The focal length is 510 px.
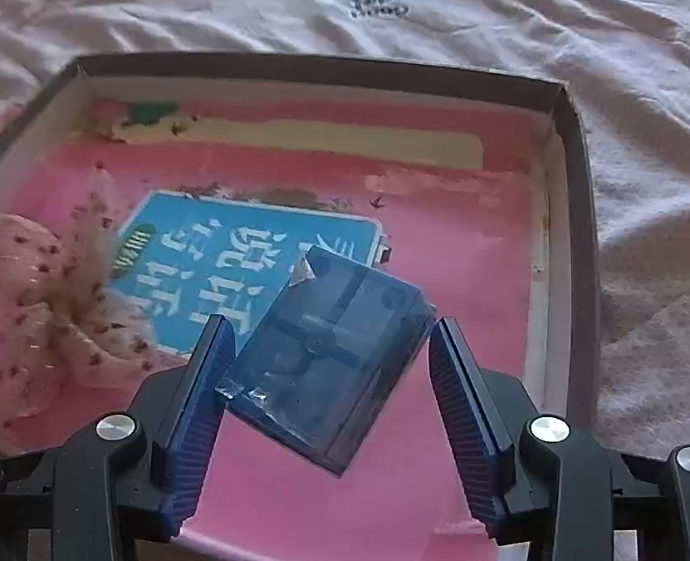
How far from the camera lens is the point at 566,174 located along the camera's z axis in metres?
0.206

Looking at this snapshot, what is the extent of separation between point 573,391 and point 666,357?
60mm

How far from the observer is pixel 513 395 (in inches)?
3.56

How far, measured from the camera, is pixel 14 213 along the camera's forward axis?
0.821 ft

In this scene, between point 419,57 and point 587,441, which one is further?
point 419,57

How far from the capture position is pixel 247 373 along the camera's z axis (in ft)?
0.343

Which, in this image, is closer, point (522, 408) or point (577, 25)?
point (522, 408)

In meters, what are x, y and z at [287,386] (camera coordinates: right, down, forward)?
(-0.012, 0.022, 0.103)

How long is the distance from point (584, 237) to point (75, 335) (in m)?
0.195

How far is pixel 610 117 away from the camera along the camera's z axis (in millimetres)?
251

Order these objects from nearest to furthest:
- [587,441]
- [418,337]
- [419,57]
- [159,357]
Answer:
[587,441] < [418,337] < [159,357] < [419,57]

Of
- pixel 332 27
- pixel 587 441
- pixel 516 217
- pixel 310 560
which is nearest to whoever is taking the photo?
pixel 587 441

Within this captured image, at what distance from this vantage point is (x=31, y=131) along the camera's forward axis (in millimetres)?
260

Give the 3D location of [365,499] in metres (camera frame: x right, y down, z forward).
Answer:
(0.007, 0.074, 0.161)

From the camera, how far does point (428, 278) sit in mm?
209

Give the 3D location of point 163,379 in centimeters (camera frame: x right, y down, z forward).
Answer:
(-3.5, 2.0, 9.3)

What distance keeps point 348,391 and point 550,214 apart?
0.157m

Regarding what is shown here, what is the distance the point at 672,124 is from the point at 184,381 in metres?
0.268

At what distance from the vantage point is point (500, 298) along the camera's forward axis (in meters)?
0.202

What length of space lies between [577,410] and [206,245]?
0.166 meters

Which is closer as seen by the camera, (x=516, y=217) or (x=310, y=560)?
(x=310, y=560)

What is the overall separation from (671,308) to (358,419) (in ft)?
0.524

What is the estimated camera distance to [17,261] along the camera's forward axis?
0.185 m
